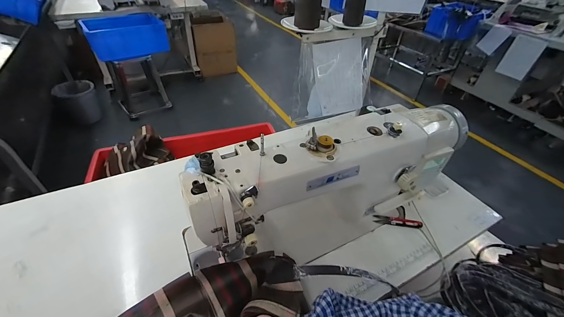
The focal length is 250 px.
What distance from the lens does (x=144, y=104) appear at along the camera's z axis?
86.88 inches

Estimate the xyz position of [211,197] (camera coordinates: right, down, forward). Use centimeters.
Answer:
(-9.5, 5.3, 33.8)

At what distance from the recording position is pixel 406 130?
47.8cm

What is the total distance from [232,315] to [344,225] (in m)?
0.312

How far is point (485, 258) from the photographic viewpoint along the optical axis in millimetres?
839

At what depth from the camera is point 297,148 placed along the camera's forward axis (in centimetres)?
41.2

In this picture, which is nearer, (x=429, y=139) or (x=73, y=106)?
(x=429, y=139)

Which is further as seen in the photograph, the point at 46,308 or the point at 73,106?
the point at 73,106

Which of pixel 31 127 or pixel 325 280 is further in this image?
pixel 31 127

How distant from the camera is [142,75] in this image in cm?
241.2

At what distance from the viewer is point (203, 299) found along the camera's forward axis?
436 millimetres

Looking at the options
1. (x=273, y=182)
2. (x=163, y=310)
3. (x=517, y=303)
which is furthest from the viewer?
(x=517, y=303)

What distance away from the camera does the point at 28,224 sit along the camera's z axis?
52.7 centimetres

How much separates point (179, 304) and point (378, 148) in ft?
1.466

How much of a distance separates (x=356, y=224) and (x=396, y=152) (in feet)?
0.655

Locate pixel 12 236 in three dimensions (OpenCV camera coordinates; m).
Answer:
(-0.541, 0.158, 0.504)

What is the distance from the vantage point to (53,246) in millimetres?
517

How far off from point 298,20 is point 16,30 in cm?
239.5

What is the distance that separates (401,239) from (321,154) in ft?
1.023

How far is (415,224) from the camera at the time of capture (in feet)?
1.901

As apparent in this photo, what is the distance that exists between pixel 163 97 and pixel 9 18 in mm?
1061

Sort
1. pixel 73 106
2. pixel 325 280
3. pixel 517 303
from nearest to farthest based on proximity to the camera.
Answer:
pixel 325 280
pixel 517 303
pixel 73 106

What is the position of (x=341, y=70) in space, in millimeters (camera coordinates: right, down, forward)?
(182, -267, 762)
